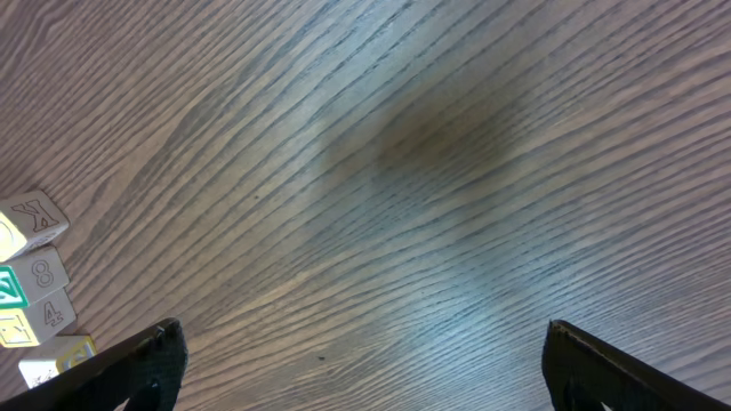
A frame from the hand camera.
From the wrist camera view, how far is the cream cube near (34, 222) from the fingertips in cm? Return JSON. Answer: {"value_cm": 25.0}
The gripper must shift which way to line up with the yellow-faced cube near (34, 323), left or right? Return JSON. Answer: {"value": "left"}
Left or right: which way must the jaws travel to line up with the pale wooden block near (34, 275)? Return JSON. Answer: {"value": "left"}
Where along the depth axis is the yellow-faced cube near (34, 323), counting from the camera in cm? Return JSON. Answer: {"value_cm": 24.8}
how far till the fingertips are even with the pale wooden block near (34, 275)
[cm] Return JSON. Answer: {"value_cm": 13.0}
